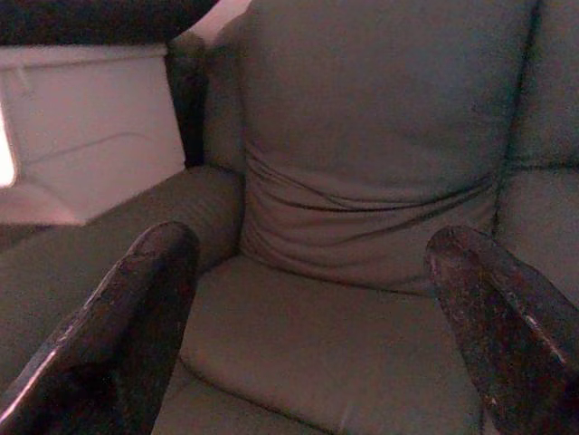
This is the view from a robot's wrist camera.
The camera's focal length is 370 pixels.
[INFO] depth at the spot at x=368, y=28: 62.8 cm
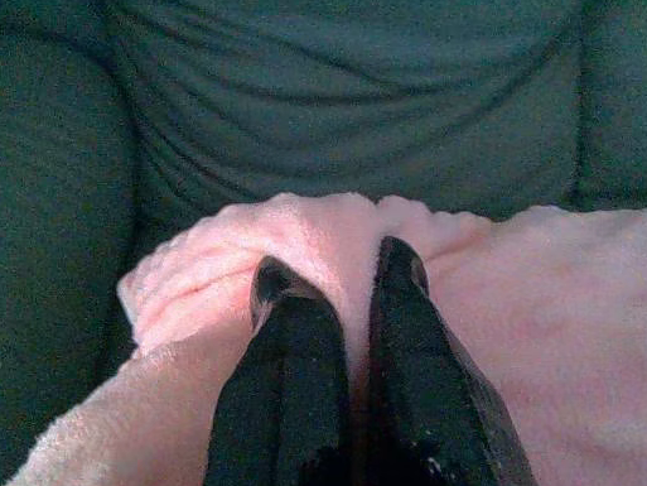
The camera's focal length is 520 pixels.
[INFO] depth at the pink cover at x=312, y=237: 9.4 cm
